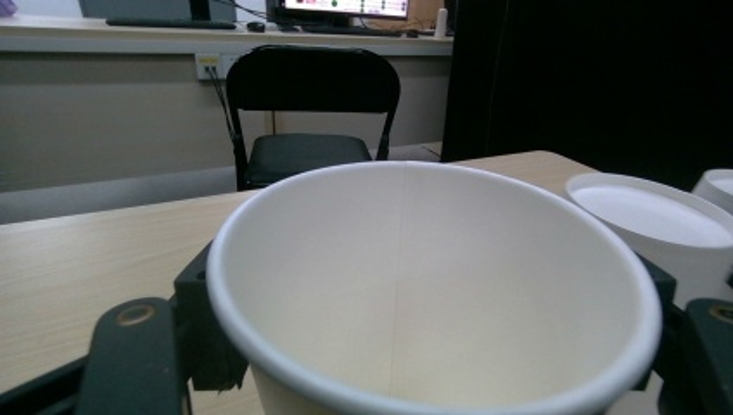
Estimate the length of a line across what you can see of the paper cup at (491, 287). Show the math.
Actual span ≈ 7.5 cm
Edges: (208, 287), (654, 287)
Span in the image = 654 − 208 = 446 px
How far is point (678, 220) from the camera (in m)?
0.12
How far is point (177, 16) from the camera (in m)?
1.59
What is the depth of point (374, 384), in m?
0.12
